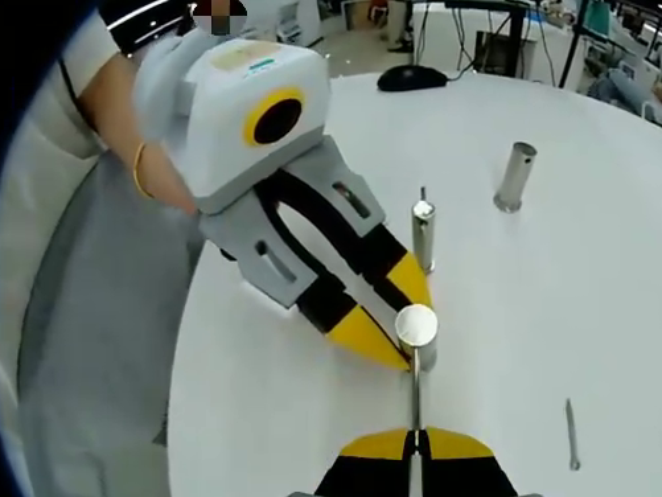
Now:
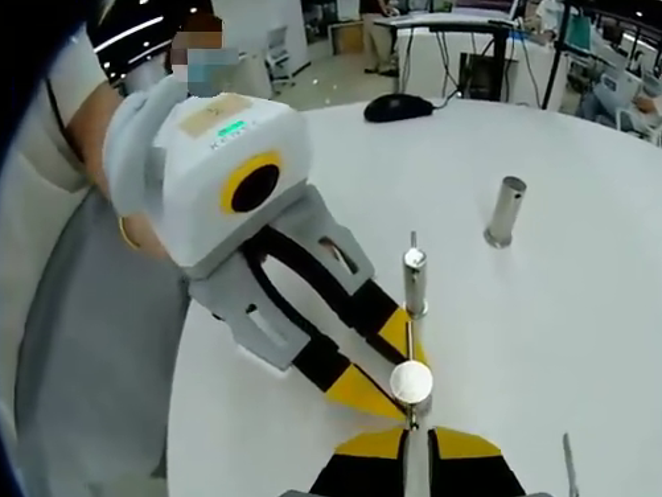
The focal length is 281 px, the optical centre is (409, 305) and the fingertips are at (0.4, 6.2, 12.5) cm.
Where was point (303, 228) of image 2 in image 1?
[317, 172]
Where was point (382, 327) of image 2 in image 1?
[390, 270]
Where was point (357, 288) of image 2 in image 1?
[367, 231]
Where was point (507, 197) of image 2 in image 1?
[517, 161]
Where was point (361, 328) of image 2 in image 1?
[369, 273]
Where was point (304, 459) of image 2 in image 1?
[306, 410]
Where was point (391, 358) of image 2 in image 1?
[397, 304]
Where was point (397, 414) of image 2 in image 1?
[399, 363]
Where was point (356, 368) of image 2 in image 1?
[361, 309]
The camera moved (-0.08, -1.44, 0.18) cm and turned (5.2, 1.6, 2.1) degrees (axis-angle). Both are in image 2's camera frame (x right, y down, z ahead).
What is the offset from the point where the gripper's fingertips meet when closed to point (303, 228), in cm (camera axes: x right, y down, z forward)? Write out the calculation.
Match in image 1: (317, 172)
Lens distortion: too large to triangulate
Depth ≈ 13.3 cm
Right of the camera ≈ -5.5 cm
Down from the camera ≈ -4.0 cm
From the fingertips = (right, down, depth) - fingertips = (-5.5, -4.0, 13.3) - (0.4, 6.2, 12.5) = (-5.9, -10.2, 0.8) cm
Between the fingers? no
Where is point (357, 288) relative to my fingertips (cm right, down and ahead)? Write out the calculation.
Match in image 1: (367, 231)
Lens distortion: small
Corrected for the turn = (367, 231) rotated by (-5.2, -1.6, -2.1) degrees = (358, 259)
Parallax in y = 259 - 288 = -29 px
Pixels from centre = 259 - 305 = -46 px
Depth = (focal length · move down - pixels from centre · move ahead) / parallax = (281 · (-1.44) - (-46) · 0.18) / (-29) = (-404.64 - (-8.28)) / (-29) = -396.36 / (-29) = 13.7 cm
Right of the camera = (x - centre x) · depth / focal length = (357 - 409) · 13.7 / 281 = -2.5 cm
Down from the camera = (y - centre y) · depth / focal length = (288 - 305) · 13.7 / 281 = -0.8 cm
From the fingertips = (right, down, depth) - fingertips = (-2.5, -0.8, 13.7) - (0.4, 6.2, 12.5) = (-2.9, -7.0, 1.2) cm
Between the fingers? no
